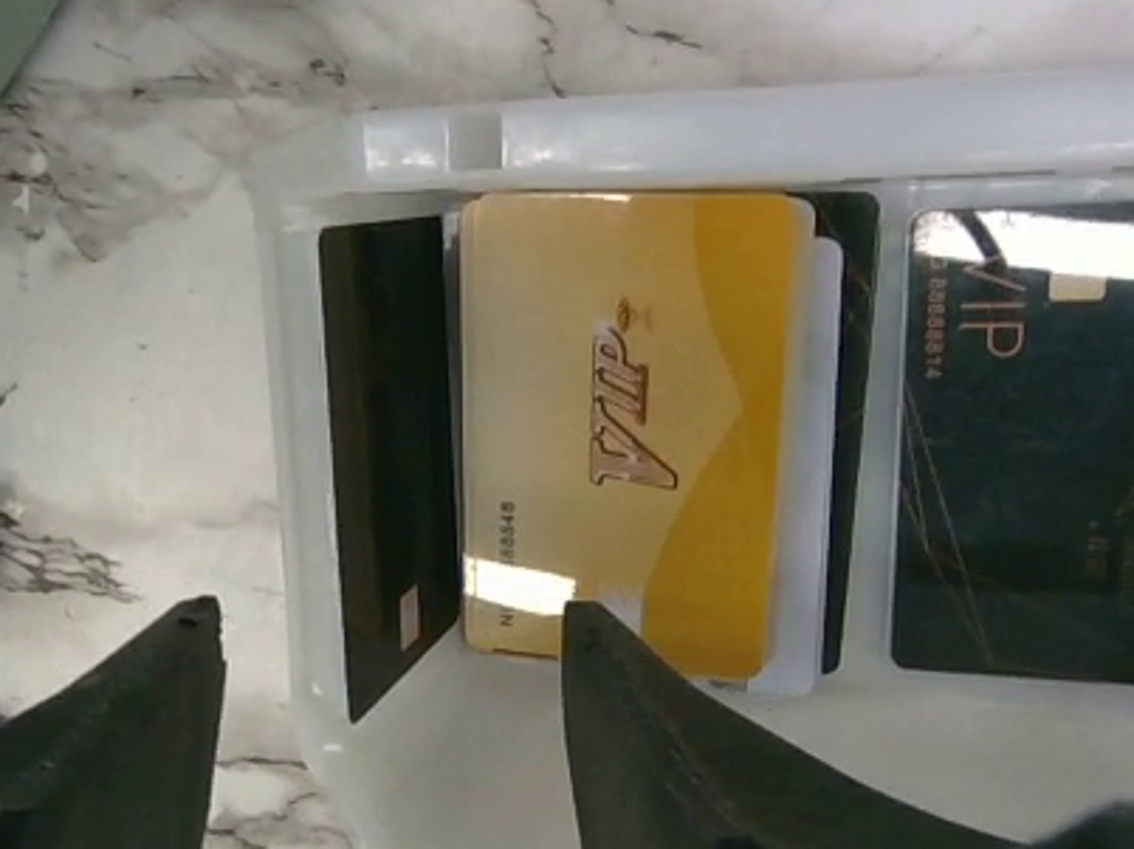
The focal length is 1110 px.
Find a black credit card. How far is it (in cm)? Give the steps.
Location: (1078, 337)
Edge pixels: (1061, 679), (1094, 206)
Size in pixels = sqrt((1094 - 1061)**2 + (679 - 206)**2) = 474 px
Actual size ~ 8.4 cm
Distance from the camera = focal length * actual size / size in pixels = 1110 * 8.4 / 474 = 19.7 cm
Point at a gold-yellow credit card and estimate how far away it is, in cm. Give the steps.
Location: (633, 322)
Edge pixels: (464, 429), (785, 438)
Size in pixels = sqrt((785 - 464)**2 + (438 - 429)**2) = 321 px
Actual size ~ 5.7 cm
Distance from the camera = focal length * actual size / size in pixels = 1110 * 5.7 / 321 = 19.7 cm
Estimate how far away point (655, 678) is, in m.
0.111
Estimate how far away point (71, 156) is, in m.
0.245
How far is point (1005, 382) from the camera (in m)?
0.192
